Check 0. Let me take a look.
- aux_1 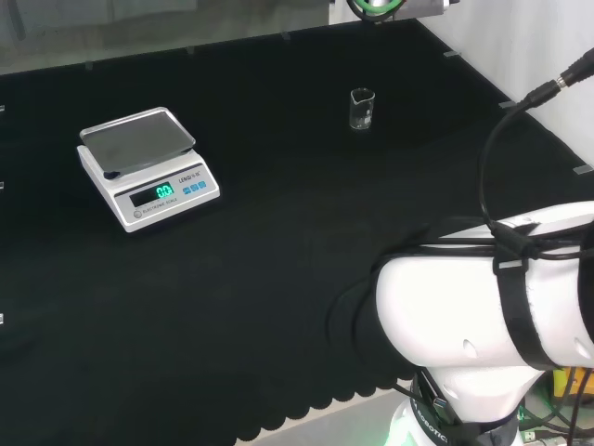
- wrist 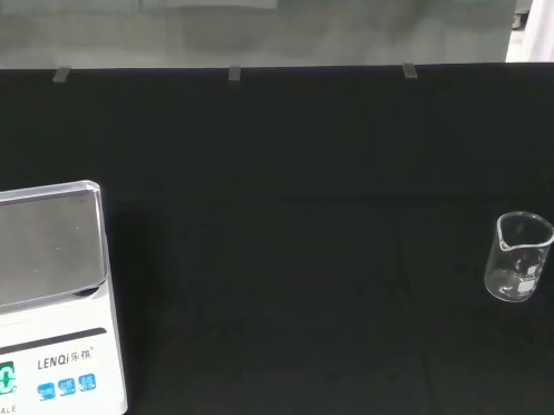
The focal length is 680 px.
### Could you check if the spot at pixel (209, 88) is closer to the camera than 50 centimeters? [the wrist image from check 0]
Nope

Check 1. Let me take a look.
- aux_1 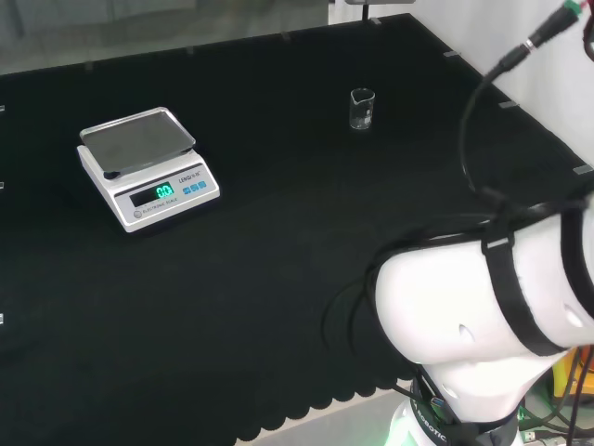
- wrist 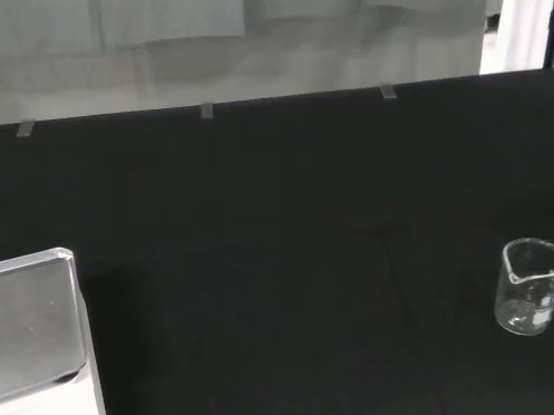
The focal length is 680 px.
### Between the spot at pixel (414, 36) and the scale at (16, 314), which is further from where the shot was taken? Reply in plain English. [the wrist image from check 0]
It would be the spot at pixel (414, 36).

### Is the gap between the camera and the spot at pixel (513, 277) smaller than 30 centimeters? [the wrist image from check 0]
Nope

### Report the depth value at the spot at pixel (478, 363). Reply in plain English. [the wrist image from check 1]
61.0 centimeters.

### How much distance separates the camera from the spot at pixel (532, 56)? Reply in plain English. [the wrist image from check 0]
About 147.9 centimeters from the camera.

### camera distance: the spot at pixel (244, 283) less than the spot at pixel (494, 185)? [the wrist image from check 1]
Yep

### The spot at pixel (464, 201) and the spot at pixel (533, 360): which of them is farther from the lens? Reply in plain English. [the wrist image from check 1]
It's the spot at pixel (464, 201).

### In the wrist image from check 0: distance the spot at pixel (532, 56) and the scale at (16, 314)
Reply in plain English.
Looks like 125.2 centimeters.

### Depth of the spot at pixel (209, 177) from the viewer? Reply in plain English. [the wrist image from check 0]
The spot at pixel (209, 177) sits about 84.5 centimeters away.

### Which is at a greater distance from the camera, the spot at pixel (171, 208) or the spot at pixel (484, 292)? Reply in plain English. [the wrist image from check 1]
The spot at pixel (171, 208) is more distant.

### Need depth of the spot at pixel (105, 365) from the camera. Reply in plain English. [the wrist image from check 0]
That's 57.8 centimeters.

